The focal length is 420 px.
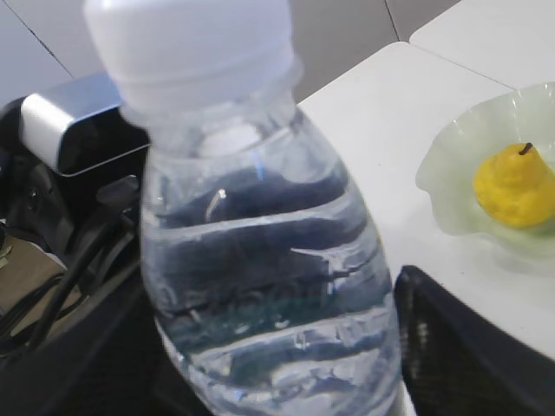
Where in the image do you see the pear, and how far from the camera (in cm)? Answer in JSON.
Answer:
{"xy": [513, 185], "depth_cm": 37.2}

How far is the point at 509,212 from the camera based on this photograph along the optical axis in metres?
0.39

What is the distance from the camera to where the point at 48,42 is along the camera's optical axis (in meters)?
0.97

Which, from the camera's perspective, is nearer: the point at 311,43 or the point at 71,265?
the point at 71,265

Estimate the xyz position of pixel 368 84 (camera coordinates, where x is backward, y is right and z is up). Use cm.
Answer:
(-72.6, 15.2, 18.1)

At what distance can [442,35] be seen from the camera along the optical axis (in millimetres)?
715

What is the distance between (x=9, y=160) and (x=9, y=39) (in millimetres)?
867

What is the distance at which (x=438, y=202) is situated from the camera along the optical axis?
41.7 centimetres

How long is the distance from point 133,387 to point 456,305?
7.4 cm

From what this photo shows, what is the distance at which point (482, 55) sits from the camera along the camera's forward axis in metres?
0.63

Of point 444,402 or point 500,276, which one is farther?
point 500,276

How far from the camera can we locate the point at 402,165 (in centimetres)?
55.0

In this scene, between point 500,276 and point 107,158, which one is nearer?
point 107,158

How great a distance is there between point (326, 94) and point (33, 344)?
0.64m

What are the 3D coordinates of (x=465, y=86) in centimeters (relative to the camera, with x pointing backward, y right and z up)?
(-59.9, 26.0, 14.6)

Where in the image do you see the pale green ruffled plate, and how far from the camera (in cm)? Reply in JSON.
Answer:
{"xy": [451, 173], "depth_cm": 45.4}

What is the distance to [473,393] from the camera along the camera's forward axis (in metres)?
0.07

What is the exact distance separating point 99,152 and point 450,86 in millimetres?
526

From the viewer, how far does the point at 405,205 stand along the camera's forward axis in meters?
0.50
